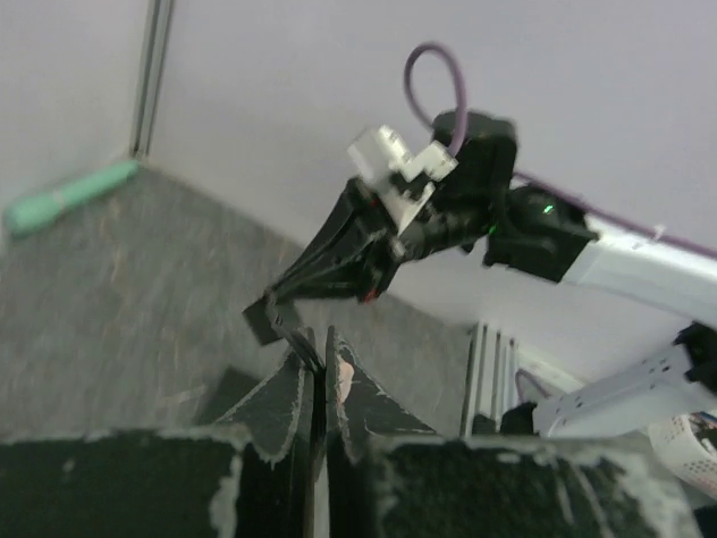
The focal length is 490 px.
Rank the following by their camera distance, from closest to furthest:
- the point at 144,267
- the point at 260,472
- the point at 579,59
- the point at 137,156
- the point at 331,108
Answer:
the point at 260,472 → the point at 579,59 → the point at 144,267 → the point at 331,108 → the point at 137,156

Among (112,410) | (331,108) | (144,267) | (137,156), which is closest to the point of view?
(112,410)

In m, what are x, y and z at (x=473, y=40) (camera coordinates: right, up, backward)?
(0.155, 0.310, -0.675)

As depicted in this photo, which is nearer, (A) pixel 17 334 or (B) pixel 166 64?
(A) pixel 17 334

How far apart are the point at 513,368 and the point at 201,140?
2.318ft

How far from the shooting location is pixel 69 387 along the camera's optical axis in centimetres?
56.0

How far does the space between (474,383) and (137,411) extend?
1.778 ft

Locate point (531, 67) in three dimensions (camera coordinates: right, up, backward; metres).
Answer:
(0.233, 0.272, -0.678)

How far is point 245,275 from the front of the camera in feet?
2.611

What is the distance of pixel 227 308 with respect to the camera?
735 millimetres

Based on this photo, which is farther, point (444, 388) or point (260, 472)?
point (444, 388)

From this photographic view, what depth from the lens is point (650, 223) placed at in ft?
2.513

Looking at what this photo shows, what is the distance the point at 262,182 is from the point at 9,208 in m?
0.400

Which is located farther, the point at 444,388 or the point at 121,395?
the point at 444,388

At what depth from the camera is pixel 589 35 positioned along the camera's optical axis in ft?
2.103

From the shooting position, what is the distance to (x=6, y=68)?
52.4 cm

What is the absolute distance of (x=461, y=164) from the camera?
39.7 centimetres

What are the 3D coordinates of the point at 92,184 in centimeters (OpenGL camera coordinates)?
(-41.9, 13.3, -74.4)

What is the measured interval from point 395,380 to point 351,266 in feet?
1.364

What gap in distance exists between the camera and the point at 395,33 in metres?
0.693

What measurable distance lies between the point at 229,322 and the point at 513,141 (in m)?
0.488

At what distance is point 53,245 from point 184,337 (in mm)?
234

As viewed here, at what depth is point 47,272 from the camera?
2.107 feet
